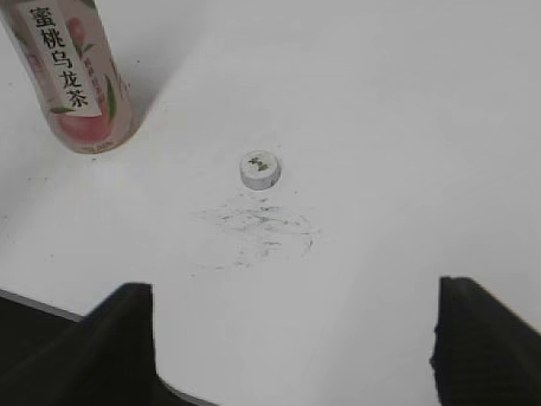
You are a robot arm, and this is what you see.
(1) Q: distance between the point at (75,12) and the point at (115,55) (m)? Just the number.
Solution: 0.165
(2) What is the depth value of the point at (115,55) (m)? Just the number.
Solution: 0.545
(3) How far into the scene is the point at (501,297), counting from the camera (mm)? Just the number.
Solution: 367
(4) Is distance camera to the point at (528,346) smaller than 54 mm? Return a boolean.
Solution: false
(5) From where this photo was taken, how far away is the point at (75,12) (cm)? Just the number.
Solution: 38.2
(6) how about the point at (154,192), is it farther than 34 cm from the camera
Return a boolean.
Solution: true
